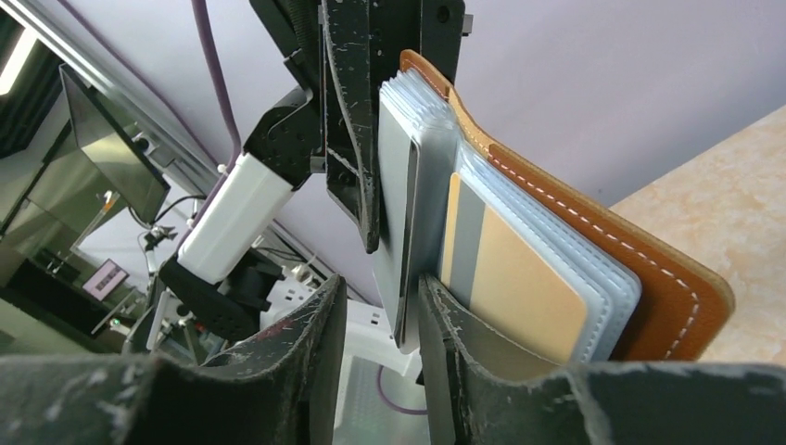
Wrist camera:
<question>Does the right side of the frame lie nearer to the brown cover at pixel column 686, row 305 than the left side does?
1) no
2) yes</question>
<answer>2</answer>
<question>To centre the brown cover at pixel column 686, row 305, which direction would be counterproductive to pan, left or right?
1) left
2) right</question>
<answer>1</answer>
